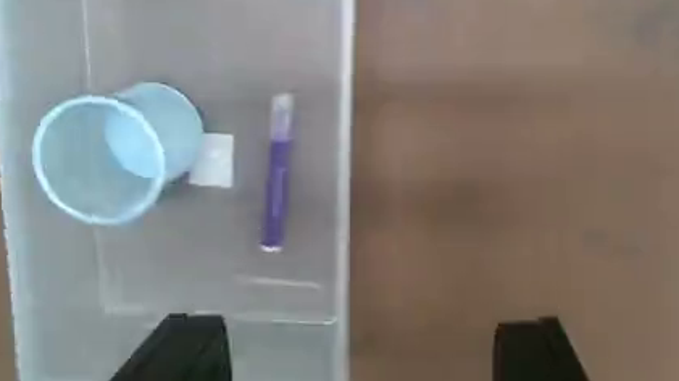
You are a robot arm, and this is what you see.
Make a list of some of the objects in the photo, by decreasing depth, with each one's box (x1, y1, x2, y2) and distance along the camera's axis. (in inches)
- purple marker: [260, 94, 294, 252]; 21.0 in
- light blue cup: [32, 82, 203, 226]; 20.2 in

